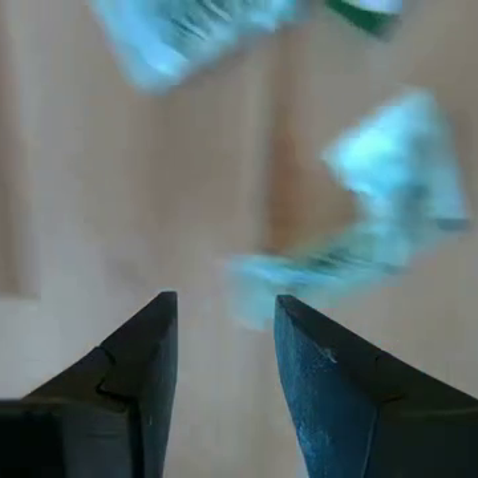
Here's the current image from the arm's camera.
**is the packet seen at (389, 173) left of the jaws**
No

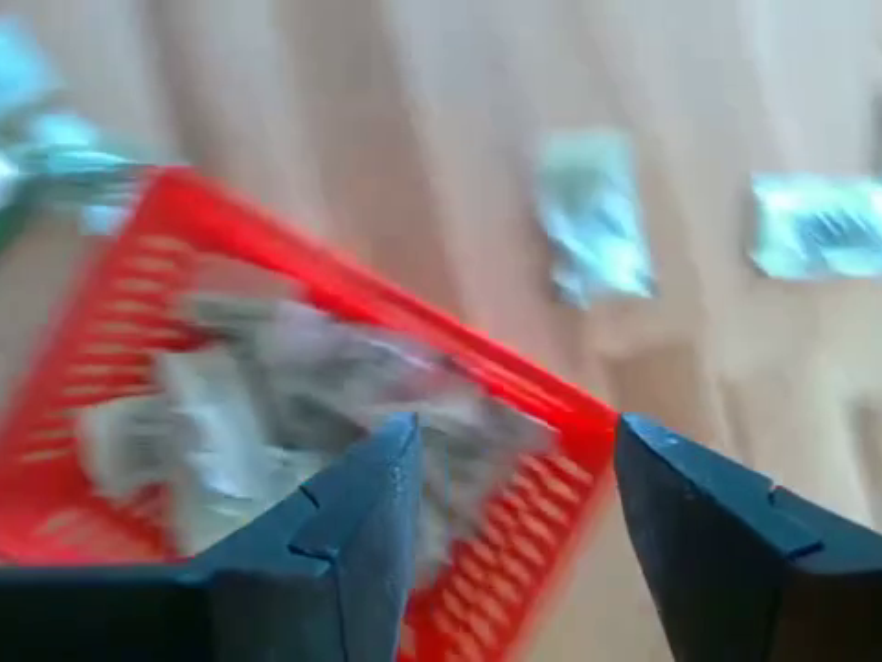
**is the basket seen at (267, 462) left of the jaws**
Yes

